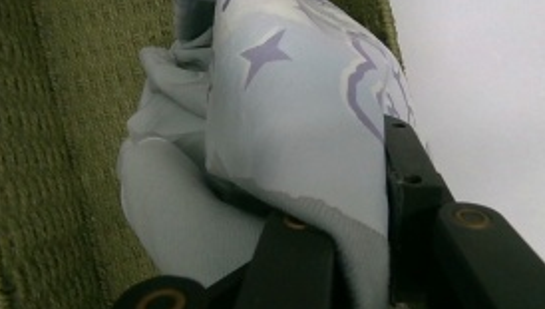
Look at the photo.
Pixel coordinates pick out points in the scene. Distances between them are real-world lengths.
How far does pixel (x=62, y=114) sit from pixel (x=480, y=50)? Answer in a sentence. In the real scene, pixel (x=480, y=50) and pixel (x=62, y=114) are separated by 0.352m, point to point.
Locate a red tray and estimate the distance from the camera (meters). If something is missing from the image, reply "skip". skip
